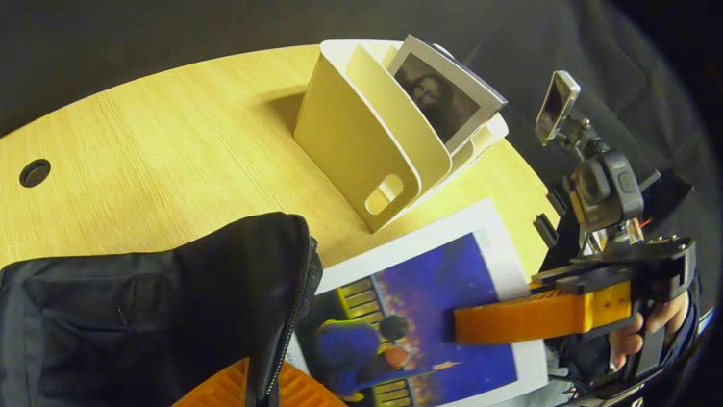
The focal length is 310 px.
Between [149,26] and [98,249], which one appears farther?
[149,26]

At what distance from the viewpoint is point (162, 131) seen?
0.385 metres

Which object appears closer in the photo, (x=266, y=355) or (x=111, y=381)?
(x=266, y=355)

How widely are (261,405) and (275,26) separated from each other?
70.2 cm

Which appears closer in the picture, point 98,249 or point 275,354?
point 275,354

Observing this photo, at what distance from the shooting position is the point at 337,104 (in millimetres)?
376

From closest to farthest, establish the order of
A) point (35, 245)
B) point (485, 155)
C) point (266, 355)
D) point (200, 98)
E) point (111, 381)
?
point (266, 355)
point (111, 381)
point (35, 245)
point (200, 98)
point (485, 155)

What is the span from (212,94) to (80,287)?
0.418 m

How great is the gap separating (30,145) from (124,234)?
11.26 inches

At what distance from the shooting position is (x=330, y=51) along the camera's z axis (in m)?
0.372

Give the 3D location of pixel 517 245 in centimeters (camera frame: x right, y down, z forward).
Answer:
(35.1, 8.5, 61.1)

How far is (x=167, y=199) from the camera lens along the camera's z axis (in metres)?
0.333

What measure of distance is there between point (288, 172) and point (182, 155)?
158mm

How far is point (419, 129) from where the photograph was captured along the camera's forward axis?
40.4cm

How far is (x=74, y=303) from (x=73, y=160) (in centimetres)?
26.5

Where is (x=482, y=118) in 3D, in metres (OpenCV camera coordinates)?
(0.172, -0.131, 0.385)

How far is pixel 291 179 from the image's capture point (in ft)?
1.418

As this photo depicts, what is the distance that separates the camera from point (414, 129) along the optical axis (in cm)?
41.0

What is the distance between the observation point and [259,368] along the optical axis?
0.346 feet

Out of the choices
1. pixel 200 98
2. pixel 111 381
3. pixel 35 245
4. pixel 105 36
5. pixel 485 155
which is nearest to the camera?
pixel 111 381

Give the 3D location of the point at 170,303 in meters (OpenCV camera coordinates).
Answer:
(-0.178, 0.108, 0.236)

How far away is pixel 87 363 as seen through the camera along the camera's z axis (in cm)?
16.0

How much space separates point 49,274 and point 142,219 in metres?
0.144
